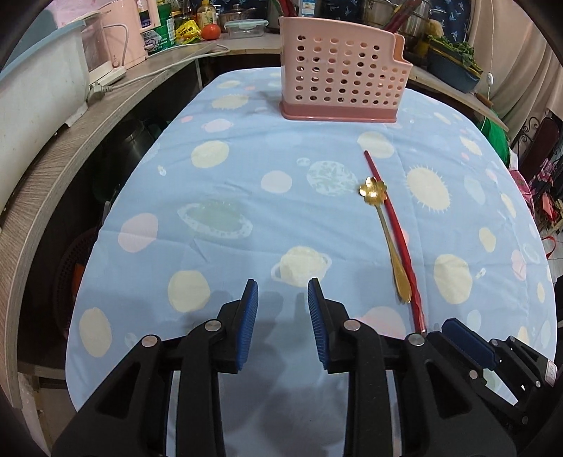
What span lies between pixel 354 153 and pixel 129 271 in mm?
264

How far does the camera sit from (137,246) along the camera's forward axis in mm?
166

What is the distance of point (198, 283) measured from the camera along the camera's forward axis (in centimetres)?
15.3

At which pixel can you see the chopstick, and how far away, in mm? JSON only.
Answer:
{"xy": [399, 235], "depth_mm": 173}

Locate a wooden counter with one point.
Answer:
(53, 161)

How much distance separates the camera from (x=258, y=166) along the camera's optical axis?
0.218 metres

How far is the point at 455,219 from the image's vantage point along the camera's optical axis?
0.186m

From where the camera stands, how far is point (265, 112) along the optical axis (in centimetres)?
28.0

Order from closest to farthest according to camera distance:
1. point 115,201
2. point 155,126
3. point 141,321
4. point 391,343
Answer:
point 391,343 < point 141,321 < point 115,201 < point 155,126

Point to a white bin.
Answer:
[31, 91]

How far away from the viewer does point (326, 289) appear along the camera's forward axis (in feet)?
0.502

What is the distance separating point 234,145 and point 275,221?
11.7 cm

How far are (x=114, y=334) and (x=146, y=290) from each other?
0.172ft

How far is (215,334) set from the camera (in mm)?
73

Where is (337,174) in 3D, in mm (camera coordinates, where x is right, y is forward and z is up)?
(57, 214, 55)

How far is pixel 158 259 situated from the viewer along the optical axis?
6.34 inches

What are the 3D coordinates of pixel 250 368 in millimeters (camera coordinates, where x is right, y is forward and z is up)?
(-21, 122, -95)

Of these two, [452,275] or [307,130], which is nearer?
[452,275]

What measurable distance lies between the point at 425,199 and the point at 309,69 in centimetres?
20.5

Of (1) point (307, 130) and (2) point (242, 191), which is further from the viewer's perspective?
(1) point (307, 130)
